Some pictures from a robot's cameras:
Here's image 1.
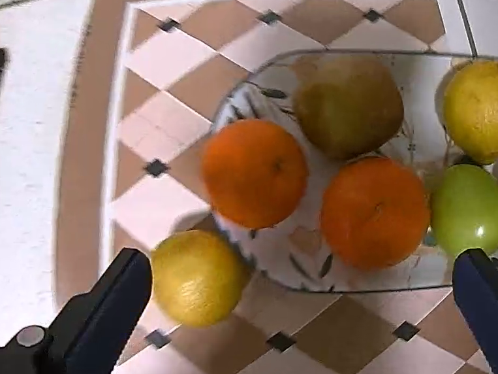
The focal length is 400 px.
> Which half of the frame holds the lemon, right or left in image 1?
Right.
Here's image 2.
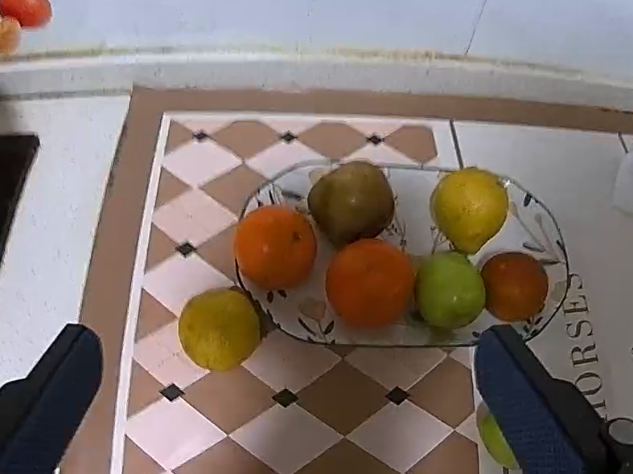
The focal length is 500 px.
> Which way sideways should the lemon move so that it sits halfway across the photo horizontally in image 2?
Right.
